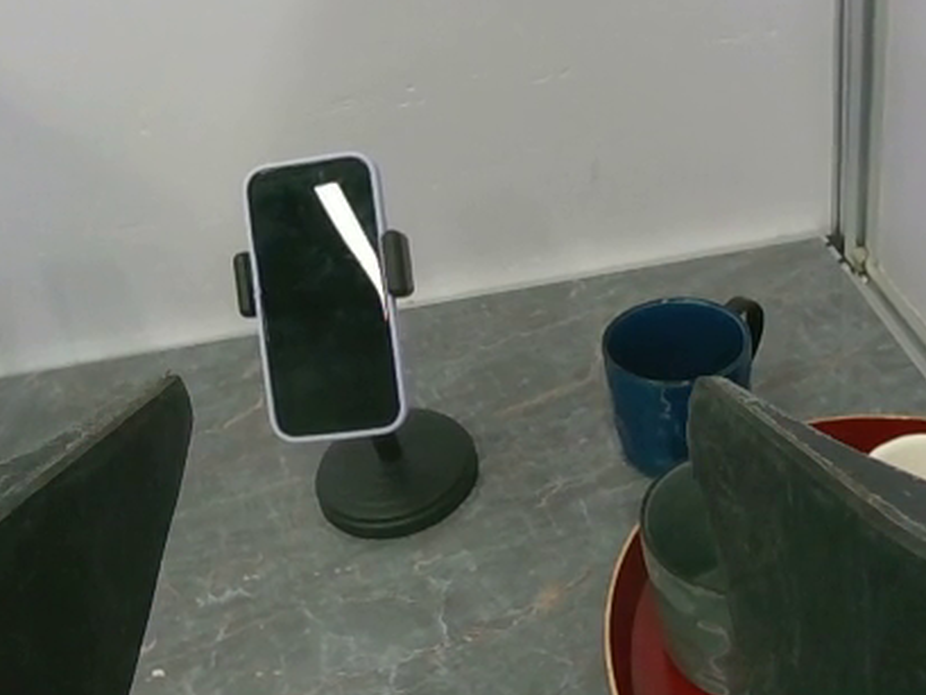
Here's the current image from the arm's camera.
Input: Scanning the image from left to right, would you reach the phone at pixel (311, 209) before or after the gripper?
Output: before
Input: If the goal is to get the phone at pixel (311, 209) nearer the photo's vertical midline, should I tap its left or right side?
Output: left
